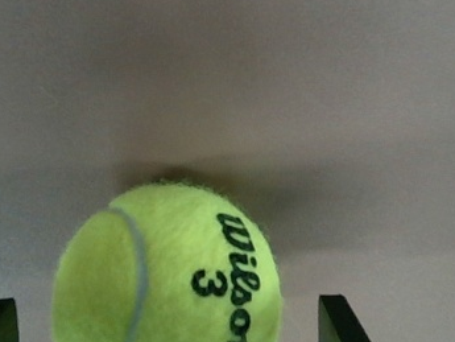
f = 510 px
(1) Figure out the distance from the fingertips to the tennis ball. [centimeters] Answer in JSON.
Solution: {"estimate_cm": 4.4}
